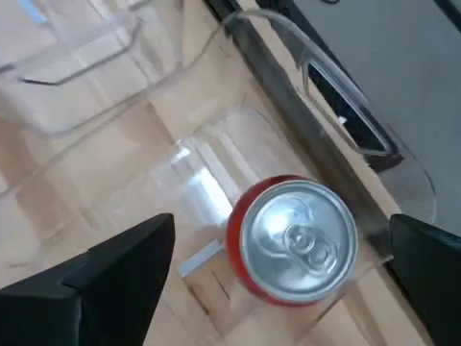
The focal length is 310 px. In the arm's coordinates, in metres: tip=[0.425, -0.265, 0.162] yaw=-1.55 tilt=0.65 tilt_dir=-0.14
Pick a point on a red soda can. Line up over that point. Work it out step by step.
Red soda can: pixel (291, 241)
Where the gripper would land: (269, 235)
Gap right in the image ≈ 0.010 m
Gap up in the image ≈ -0.003 m
Image right, in the arm's axes = (cos(yaw), sin(yaw)) = (cos(-1.55), sin(-1.55)) = (0.021, -1.000)
Image up, in the arm's axes = (-sin(yaw), cos(yaw)) = (1.000, 0.021)
Move = gap right · image right + gap up · image up = 0.010 · (0.021, -1.000) + (-0.003) · (1.000, 0.021) = (-0.003, -0.010) m
Goal = tip + move = (0.425, -0.265) + (-0.003, -0.010) = (0.422, -0.275) m
Distance to move = √((-0.003)² + (-0.010)²) = 0.010 m
Lined up before moving (within 0.02 m)? 0.010 < 0.02, so yes
